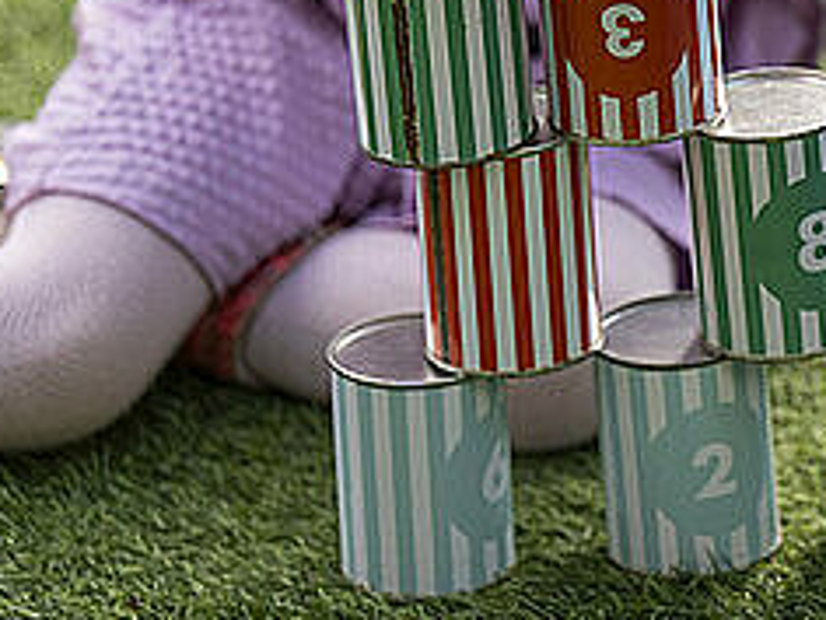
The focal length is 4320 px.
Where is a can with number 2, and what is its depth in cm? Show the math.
Pixel: (684, 446)
Edge pixels: (649, 299), (712, 572)
Span in the image = sqrt((712 - 649)^2 + (572 - 299)^2) = 280 px
True span ≈ 9.8 cm
Depth = focal length * true span / span in the image = 4320 * 9.8 / 280 = 151.2 cm
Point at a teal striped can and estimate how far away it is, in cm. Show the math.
Pixel: (778, 215)
Edge pixels: (778, 359), (782, 68)
Span in the image = sqrt((782 - 778)^2 + (359 - 68)^2) = 291 px
True span ≈ 9.9 cm
Depth = focal length * true span / span in the image = 4320 * 9.9 / 291 = 147.0 cm
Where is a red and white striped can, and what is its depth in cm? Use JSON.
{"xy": [631, 26], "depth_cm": 142.2}
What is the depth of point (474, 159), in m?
1.436
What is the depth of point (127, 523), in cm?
155.2
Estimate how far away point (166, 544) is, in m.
1.538
